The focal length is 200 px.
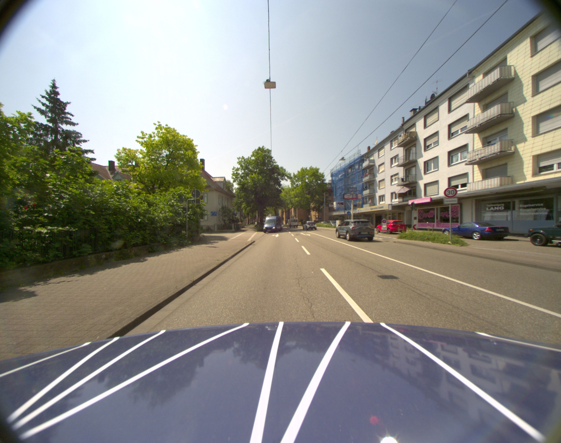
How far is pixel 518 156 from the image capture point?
1478 centimetres

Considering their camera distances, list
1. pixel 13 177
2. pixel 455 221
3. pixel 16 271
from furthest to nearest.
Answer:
1. pixel 455 221
2. pixel 13 177
3. pixel 16 271

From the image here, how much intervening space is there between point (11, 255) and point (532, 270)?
568 inches

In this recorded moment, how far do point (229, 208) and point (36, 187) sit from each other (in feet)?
105

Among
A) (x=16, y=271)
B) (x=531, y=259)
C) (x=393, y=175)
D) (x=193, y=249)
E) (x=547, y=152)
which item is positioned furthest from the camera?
(x=393, y=175)

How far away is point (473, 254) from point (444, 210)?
2281 cm

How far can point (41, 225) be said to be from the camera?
576 cm

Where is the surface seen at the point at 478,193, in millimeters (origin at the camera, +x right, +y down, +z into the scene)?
(15943, -2455, 15970)

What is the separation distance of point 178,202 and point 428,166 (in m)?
28.6

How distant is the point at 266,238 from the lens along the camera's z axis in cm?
2034

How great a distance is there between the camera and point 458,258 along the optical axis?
8206 mm

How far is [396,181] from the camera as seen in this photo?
31393mm

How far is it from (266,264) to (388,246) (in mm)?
8398

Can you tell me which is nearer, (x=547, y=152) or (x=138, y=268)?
(x=138, y=268)

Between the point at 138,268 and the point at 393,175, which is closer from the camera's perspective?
the point at 138,268

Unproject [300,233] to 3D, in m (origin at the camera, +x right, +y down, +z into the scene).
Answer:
(2.41, 1.28, 25.31)

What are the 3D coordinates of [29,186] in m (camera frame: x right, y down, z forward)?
(-7.98, -1.18, 6.24)

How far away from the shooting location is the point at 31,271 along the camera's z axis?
17.1 feet

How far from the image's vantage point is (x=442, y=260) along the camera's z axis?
314 inches

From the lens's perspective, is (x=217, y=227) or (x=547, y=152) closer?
(x=547, y=152)

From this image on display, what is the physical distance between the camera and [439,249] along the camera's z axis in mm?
10077

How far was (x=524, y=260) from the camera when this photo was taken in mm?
7066

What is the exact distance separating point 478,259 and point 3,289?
14587mm
